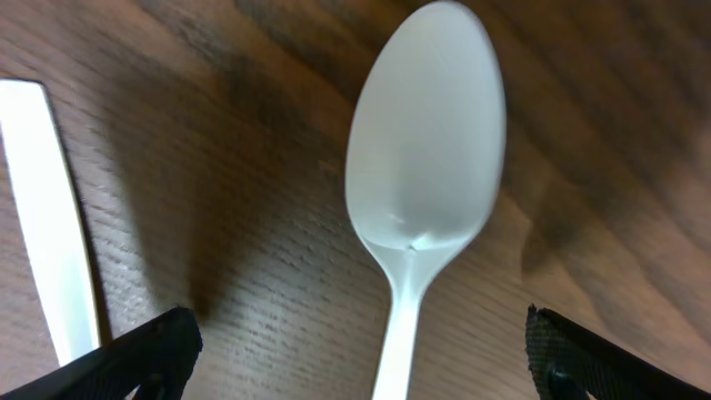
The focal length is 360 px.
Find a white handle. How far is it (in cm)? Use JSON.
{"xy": [396, 357], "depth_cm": 11.7}
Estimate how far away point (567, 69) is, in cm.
8.6
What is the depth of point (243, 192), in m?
0.09
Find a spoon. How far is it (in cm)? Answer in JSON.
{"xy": [428, 137], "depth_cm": 8.5}
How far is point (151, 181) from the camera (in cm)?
8.5
